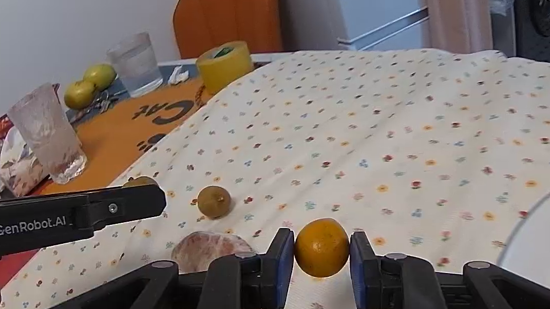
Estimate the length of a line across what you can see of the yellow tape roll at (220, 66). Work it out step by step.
Physical size ~ 7.6 cm
Opposite edges: (201, 76), (250, 55)
Apparent size = sqrt((250 - 201)**2 + (76 - 55)**2) = 53 px
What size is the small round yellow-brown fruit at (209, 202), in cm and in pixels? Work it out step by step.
Physical size ~ 2.9 cm
Opposite edges: (196, 202), (231, 202)
Apparent size = 231 - 196 = 35 px
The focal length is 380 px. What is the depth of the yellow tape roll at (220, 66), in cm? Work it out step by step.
Distance from the camera = focal length * physical size / apparent size = 380 * 7.6 / 53 = 54.5 cm
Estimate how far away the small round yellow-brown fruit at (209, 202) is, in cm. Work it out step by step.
Distance from the camera = focal length * physical size / apparent size = 380 * 2.9 / 35 = 31.5 cm
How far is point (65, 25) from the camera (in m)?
0.979
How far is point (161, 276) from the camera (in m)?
0.081
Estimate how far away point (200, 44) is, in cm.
119.5
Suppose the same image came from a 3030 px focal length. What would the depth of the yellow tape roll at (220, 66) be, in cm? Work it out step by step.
Distance from the camera = focal length * physical size / apparent size = 3030 * 7.6 / 53 = 434.5 cm
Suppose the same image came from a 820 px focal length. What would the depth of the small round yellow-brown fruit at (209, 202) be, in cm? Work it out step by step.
Distance from the camera = focal length * physical size / apparent size = 820 * 2.9 / 35 = 67.9 cm
